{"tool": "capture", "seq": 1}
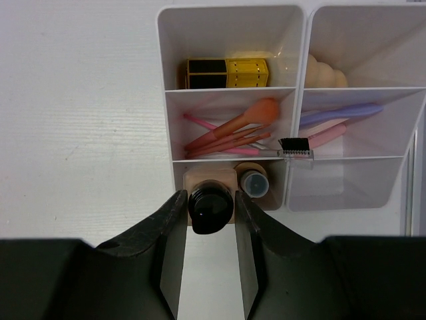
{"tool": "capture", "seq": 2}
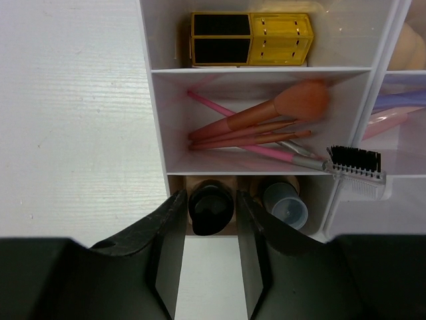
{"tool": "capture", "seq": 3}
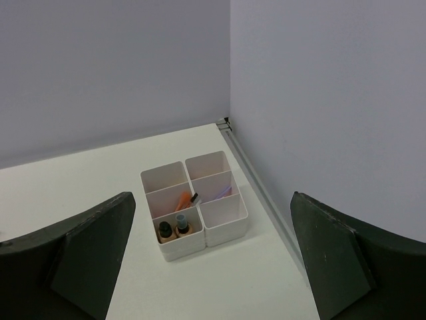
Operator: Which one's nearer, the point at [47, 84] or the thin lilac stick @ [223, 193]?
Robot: The thin lilac stick @ [223, 193].
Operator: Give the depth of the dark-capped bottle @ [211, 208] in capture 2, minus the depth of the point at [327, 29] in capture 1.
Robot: -5.4 cm.
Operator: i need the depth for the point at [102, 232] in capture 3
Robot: Approx. 10.8 cm.
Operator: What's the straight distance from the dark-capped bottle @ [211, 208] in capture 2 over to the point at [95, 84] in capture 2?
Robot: Approx. 15.8 cm.
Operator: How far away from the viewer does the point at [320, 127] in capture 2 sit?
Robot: Approx. 14.6 cm.
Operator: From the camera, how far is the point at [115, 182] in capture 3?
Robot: Approx. 71.9 cm.
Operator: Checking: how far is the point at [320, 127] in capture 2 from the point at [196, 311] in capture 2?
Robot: Approx. 21.6 cm.
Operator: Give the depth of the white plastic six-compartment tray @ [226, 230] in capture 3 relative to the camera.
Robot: Approx. 53.3 cm.
